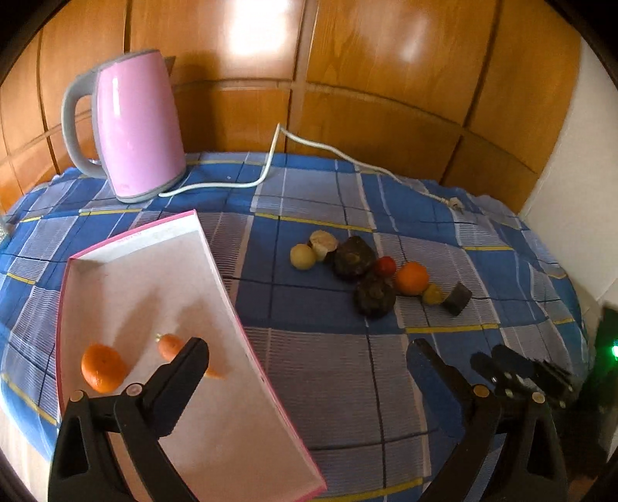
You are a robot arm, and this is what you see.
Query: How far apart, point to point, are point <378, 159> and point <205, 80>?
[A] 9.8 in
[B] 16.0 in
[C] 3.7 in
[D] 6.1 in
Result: B
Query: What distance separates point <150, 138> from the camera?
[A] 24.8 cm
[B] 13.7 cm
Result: A
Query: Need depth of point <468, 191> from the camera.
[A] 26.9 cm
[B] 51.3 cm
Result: B
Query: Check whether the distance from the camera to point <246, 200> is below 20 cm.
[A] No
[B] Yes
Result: A
